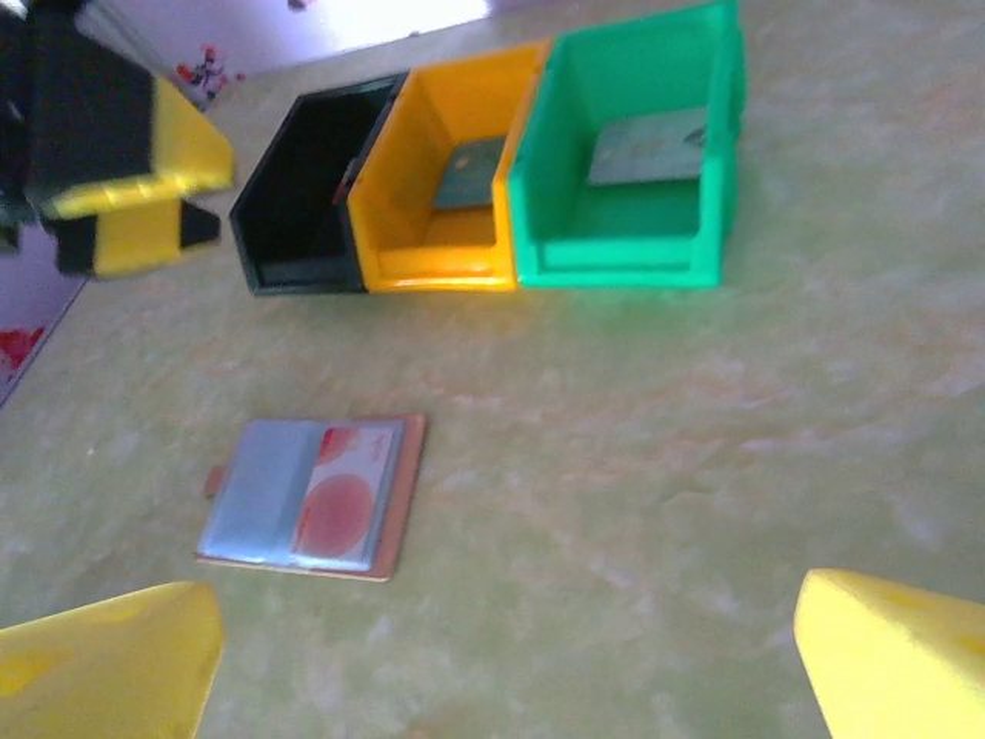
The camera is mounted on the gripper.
Q: In the direction the fingers point, how far is the green bin at column 624, row 254 ahead of the jaws (centimeters)? Format: JSON
A: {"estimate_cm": 27.3}
Q: How far to go forward till I'm level with the bluish-grey credit card (centimeters)? Format: JSON
A: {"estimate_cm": 44.0}
Q: How far does the card holder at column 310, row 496 sit from the gripper fingertips (centimeters)? Format: JSON
A: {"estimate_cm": 31.8}
Q: how much do i slide the jaws over and up or down so they're lined up on the bluish-grey credit card
(in centimeters) Format: JSON Count left and down as positive.
A: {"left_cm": 2.7, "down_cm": -1.5}
Q: how far to the orange bin at column 448, row 254 from the fingertips
(in centimeters) Format: JSON
A: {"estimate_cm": 32.4}
Q: How deep is the red disc relative to the fingertips, in the gripper's pointing direction (centimeters)? Format: JSON
A: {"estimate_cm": 23.7}
Q: Horizontal alignment with the green bin at column 624, row 254 requires moving which way, left or right? Format: JSON
A: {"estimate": "right"}
